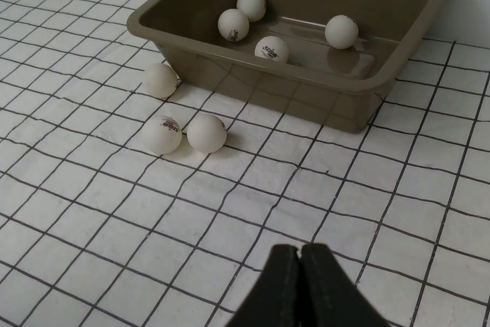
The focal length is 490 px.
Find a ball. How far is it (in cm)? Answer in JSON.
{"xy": [343, 27], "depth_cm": 59.6}
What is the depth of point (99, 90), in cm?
63.1
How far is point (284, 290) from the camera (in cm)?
9.1
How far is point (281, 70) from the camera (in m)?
0.463
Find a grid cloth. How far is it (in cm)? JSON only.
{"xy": [100, 241], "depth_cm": 46.2}
